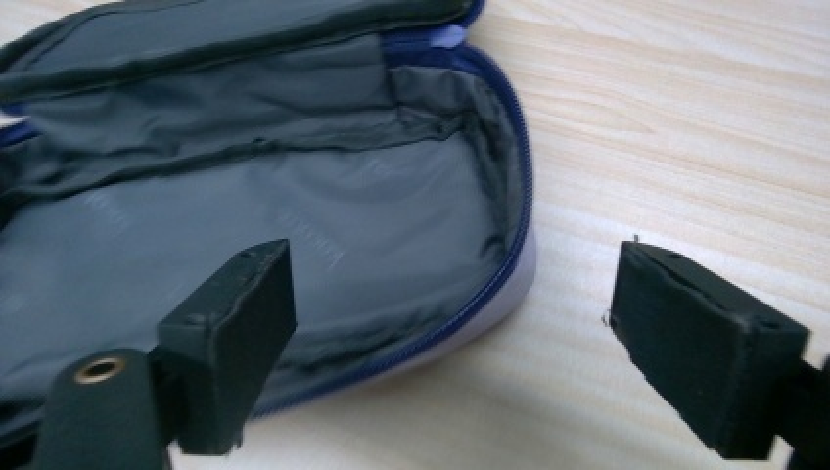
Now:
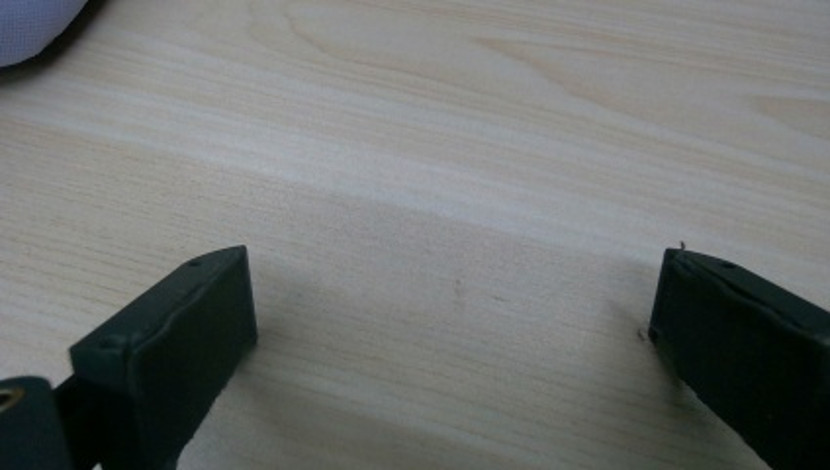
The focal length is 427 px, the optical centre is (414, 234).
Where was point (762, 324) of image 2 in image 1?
on the gripper
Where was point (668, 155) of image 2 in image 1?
out of view
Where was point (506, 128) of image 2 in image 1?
out of view
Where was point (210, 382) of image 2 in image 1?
on the gripper
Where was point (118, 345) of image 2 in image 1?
on the gripper
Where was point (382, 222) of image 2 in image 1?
out of view
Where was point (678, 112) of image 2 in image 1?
out of view
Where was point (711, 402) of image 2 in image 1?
on the gripper
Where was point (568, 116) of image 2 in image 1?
out of view
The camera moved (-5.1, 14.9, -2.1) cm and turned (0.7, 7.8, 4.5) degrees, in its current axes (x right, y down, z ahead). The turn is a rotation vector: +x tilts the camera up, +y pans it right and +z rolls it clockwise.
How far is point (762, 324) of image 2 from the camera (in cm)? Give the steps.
Match in image 1: it moves with the camera, so can't triangulate
Estimated depth: about 6.2 cm
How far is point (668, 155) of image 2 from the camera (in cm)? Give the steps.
Match in image 1: out of view, so can't triangulate
Estimated depth: about 12.4 cm
